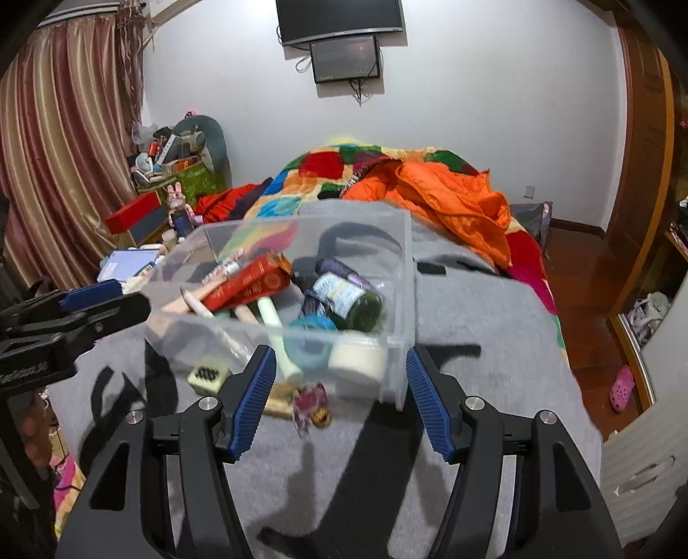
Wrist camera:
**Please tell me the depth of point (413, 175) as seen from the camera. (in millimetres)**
Estimated at 468 mm.

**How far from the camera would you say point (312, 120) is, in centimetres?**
149.4 cm from the camera.

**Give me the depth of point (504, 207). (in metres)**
0.450 m, roughly.

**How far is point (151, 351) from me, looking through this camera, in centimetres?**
Looks like 23.4 cm.

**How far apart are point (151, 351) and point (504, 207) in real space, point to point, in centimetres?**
I get 62.9 cm.

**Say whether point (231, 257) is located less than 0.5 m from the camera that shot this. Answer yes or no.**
Yes.

